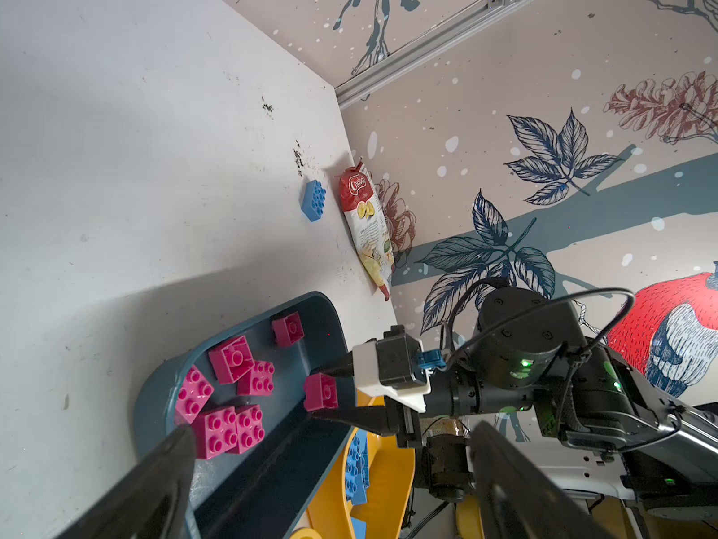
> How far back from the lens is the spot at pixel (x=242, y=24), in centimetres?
45.2 centimetres
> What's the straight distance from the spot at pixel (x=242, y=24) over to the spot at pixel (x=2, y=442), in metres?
0.541 metres
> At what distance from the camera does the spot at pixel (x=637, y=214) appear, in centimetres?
63.7 centimetres
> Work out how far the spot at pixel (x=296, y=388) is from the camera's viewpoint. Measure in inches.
15.2 inches
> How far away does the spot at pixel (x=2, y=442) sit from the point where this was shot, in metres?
0.153 metres
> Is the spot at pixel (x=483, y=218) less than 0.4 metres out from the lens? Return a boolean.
false
